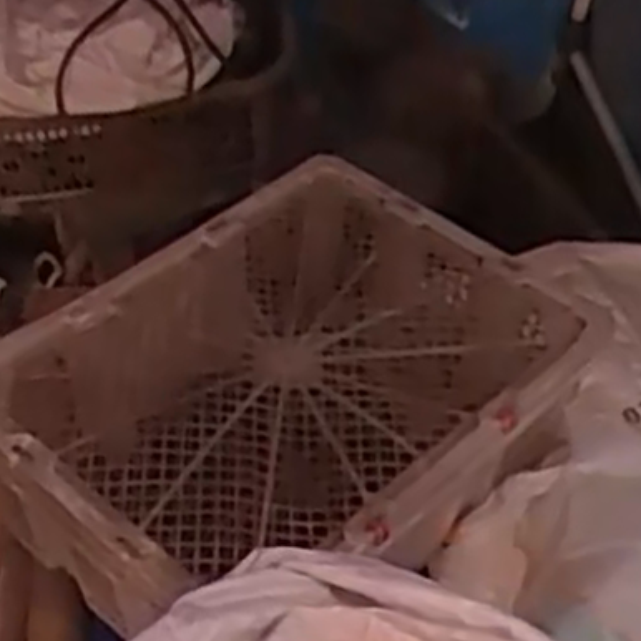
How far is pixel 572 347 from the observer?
1041 mm

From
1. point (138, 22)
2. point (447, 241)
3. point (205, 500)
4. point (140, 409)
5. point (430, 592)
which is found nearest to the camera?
point (430, 592)

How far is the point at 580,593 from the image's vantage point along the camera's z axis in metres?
0.987

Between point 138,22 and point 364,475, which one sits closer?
point 364,475

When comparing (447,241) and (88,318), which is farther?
(447,241)

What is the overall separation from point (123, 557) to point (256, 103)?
0.906m

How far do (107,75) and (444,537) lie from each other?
2.603 ft

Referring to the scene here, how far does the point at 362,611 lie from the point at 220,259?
0.450 meters

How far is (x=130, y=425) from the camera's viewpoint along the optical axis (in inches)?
40.20

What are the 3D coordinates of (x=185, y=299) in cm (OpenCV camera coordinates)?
(-11.9, -1.8, 106.6)

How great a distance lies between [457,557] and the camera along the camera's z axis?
1.098m

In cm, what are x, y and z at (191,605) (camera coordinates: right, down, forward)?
(-7.4, 16.5, 69.3)

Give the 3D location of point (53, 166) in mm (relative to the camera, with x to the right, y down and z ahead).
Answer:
(-373, -215, 1701)

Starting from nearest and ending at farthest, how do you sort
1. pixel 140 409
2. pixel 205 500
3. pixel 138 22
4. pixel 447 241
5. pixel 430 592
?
pixel 430 592 < pixel 205 500 < pixel 140 409 < pixel 447 241 < pixel 138 22

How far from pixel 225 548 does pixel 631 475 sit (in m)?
0.411

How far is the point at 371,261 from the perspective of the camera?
3.845ft

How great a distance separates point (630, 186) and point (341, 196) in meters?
0.867

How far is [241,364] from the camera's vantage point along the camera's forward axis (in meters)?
1.013

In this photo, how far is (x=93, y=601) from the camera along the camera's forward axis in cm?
102.1

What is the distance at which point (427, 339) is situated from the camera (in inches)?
41.96

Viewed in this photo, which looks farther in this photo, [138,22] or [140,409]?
[138,22]

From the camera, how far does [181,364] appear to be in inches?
40.01

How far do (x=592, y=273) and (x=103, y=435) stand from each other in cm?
59.9
